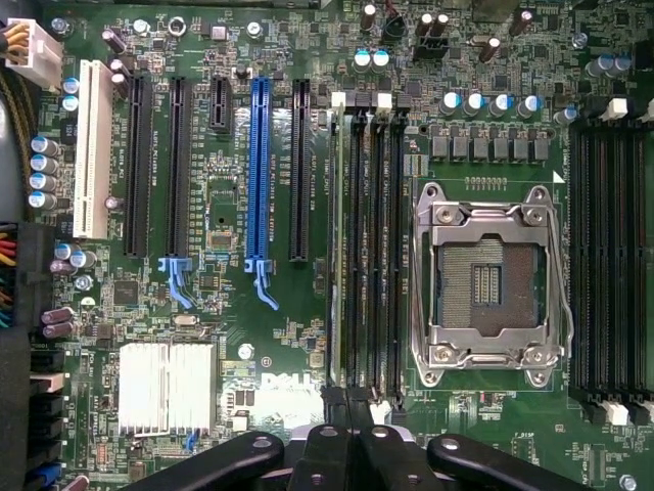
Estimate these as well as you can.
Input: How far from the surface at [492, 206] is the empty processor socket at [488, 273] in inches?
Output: about 1.4 in
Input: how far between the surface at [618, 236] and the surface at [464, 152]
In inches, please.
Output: about 3.6 in
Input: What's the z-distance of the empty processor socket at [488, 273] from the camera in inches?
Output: about 8.0 in
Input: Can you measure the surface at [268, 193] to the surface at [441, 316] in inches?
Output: about 4.2 in
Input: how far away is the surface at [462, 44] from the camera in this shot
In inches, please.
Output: about 8.3 in
